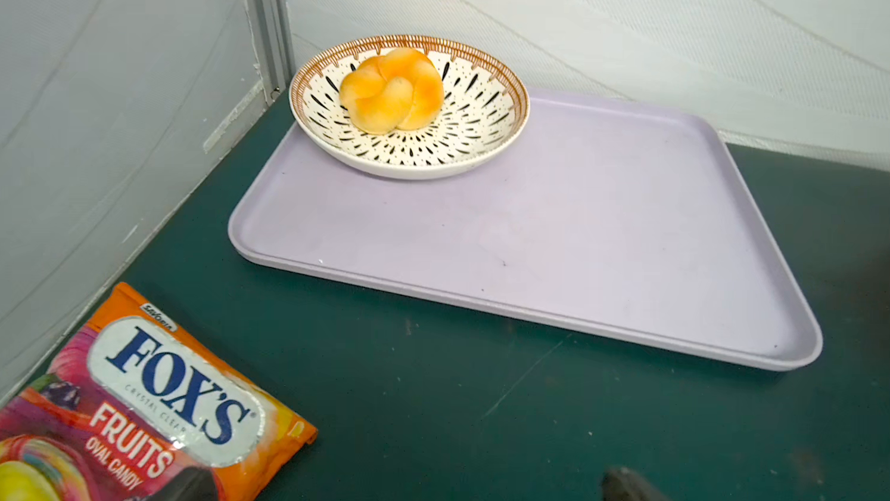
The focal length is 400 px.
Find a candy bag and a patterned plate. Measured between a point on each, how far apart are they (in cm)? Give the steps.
Candy bag: pixel (136, 407), depth ~ 18.7 cm
Patterned plate: pixel (481, 118), depth ~ 36.6 cm
Difference across the image ~ 27.0 cm
Depth difference = 36.6 - 18.7 = 17.9 cm
Total distance = sqrt(difference across the image**2 + depth difference**2) = sqrt(27.0**2 + 17.9**2) = 32.4 cm
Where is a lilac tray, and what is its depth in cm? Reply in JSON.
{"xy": [604, 233], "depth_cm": 29.5}
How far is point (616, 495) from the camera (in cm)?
9.1
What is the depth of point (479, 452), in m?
0.201
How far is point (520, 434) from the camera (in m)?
0.207
